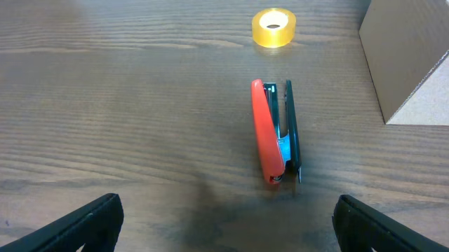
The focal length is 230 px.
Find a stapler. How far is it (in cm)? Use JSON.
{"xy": [279, 155], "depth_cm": 17.8}
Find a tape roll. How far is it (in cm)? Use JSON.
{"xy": [275, 20], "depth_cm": 27.7}
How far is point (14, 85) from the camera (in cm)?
30.3
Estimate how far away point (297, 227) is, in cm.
17.0
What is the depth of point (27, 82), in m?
0.30
